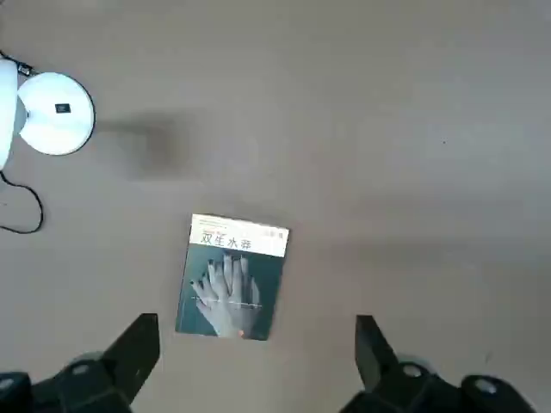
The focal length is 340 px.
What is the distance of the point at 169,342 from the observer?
0.625 m

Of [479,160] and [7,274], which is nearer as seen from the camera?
[479,160]

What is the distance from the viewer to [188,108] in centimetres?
57.1

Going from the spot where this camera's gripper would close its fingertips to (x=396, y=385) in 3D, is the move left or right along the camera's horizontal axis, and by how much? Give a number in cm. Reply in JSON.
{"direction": "right", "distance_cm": 4.1}

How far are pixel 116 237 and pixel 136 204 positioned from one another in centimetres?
7.3

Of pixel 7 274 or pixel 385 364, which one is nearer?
pixel 385 364

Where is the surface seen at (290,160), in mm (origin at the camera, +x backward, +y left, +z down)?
(-574, -23, -87)

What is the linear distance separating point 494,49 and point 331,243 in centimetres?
41.3

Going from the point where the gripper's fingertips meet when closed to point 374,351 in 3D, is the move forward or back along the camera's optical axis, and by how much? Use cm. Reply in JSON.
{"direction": "back", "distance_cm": 4.6}

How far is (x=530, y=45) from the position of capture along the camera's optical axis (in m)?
0.533

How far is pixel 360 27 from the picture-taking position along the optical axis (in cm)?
54.2

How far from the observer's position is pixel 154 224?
0.600 m

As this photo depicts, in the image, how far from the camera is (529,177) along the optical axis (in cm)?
55.8

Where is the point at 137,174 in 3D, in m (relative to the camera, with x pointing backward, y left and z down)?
(-0.590, 0.247, -0.066)

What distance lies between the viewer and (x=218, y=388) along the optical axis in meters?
0.631

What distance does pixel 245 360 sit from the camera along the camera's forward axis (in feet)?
2.043

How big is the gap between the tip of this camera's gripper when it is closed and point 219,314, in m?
0.458

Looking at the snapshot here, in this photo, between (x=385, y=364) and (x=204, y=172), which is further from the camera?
(x=204, y=172)

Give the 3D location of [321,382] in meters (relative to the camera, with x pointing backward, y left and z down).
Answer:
(-0.618, -0.083, 0.319)

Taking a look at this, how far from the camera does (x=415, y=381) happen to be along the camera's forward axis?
0.091 metres

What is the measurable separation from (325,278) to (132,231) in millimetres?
357

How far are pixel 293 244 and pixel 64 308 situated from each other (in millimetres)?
448

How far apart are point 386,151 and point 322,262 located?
0.222 metres

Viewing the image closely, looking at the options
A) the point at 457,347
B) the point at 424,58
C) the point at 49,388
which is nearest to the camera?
the point at 49,388

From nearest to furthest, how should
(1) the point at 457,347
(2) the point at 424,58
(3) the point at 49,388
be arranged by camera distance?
(3) the point at 49,388 < (2) the point at 424,58 < (1) the point at 457,347

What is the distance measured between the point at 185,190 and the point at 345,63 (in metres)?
0.347

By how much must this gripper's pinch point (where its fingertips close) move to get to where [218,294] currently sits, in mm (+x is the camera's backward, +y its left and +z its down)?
(-424, 94, 94)
